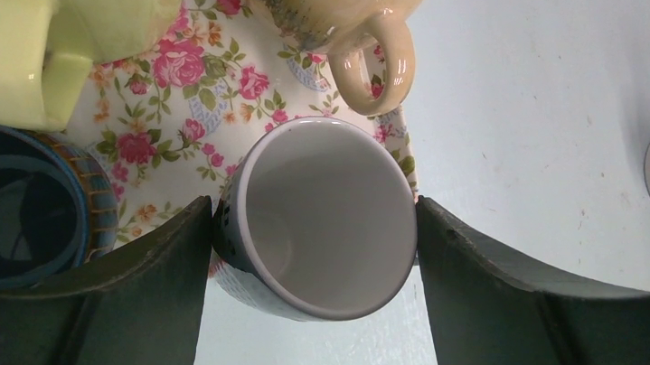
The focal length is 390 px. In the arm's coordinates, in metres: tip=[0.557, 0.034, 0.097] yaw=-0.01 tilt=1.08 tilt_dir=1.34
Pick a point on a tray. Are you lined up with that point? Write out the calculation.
Tray: at (178, 106)
Spot straight below the gripper: (296, 210)
Offset right in the image ≈ -0.052 m
Offset up in the image ≈ 0.056 m
Image right, in the arm's axes = (cos(yaw), sin(yaw)) = (cos(-0.01), sin(-0.01)) = (1.000, -0.010)
Image up, in the arm's axes = (-sin(yaw), cos(yaw)) = (0.010, 1.000)
Move = offset right * image right + offset up * image up = -0.052 * (1.000, -0.010) + 0.056 * (0.010, 1.000) = (-0.051, 0.057) m
New position = tip + move = (0.557, 0.034) + (-0.051, 0.057) = (0.506, 0.091) m
Length of the move = sqrt((-0.051)^2 + 0.057^2) = 0.076 m
Lined up (within 0.02 m)? 0.076 >= 0.02, so no
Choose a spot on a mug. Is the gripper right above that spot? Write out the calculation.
Mug: at (316, 234)
Spot straight below the gripper: (296, 210)
Offset right in the image ≈ 0.008 m
Offset up in the image ≈ -0.010 m
Image right, in the arm's axes = (cos(yaw), sin(yaw)) = (cos(-0.01), sin(-0.01)) = (1.000, -0.010)
Image up, in the arm's axes = (-sin(yaw), cos(yaw)) = (0.010, 1.000)
Move = offset right * image right + offset up * image up = 0.008 * (1.000, -0.010) + (-0.010) * (0.010, 1.000) = (0.008, -0.010) m
New position = tip + move = (0.557, 0.034) + (0.008, -0.010) = (0.565, 0.024) m
Length of the move = sqrt(0.008^2 + (-0.010)^2) = 0.013 m
Lined up (within 0.02 m)? 0.013 < 0.02, so yes
